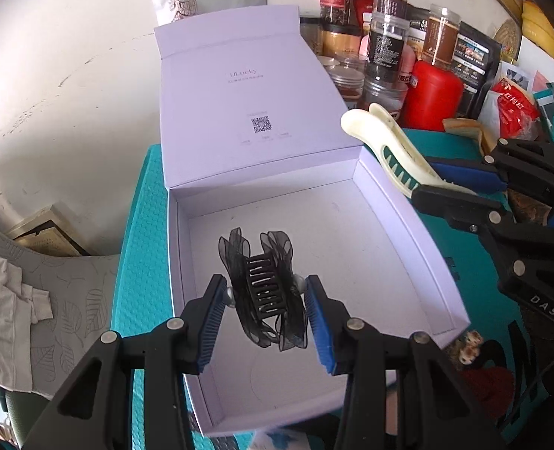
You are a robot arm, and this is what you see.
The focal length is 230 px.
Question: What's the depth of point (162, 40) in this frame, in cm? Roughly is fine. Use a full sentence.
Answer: The camera is separated from point (162, 40) by 23 cm.

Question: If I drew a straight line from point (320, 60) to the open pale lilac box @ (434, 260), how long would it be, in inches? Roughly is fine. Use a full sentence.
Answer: distance from point (320, 60) to the open pale lilac box @ (434, 260) is roughly 13 in

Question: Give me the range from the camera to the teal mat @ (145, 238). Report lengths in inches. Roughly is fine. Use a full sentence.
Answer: The depth of the teal mat @ (145, 238) is 10 in.

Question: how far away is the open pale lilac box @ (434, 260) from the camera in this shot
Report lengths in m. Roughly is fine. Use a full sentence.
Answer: Relative to the camera, the open pale lilac box @ (434, 260) sits at a depth of 0.18 m.

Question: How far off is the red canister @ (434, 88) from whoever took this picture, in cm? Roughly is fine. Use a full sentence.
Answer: Looking through the camera, the red canister @ (434, 88) is about 27 cm away.

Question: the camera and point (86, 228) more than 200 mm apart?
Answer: yes

